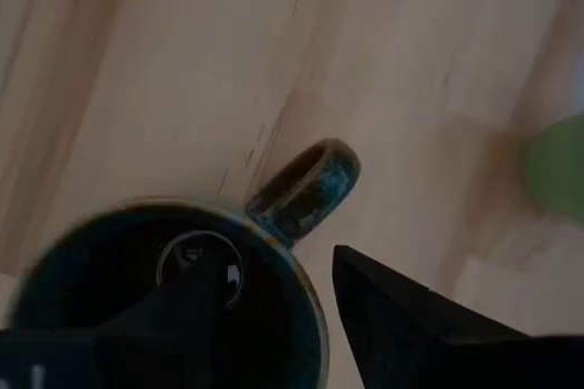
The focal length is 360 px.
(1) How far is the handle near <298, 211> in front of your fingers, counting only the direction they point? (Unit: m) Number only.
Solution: 0.006
